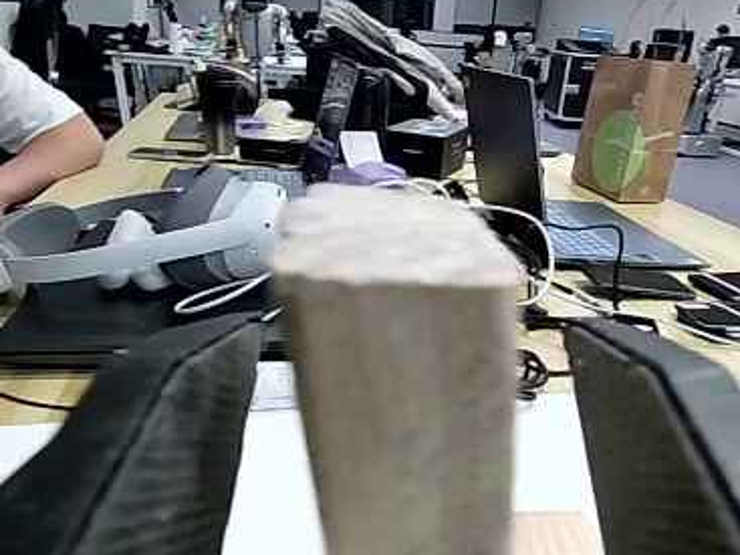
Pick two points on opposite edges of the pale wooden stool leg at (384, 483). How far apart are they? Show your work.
True span ≈ 3.1 cm
Opposite edges: (313, 483), (513, 483)
Apparent span = 513 − 313 = 200 px
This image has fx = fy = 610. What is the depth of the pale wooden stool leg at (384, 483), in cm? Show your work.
Depth = focal length × true span ÷ apparent span = 610 × 3.1 ÷ 200 = 9.5 cm
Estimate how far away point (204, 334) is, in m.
0.08
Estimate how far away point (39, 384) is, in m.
0.51
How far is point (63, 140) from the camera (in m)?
1.06
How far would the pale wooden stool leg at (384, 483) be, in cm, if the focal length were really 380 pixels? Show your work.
Depth = focal length × true span ÷ apparent span = 380 × 3.1 ÷ 200 = 5.9 cm
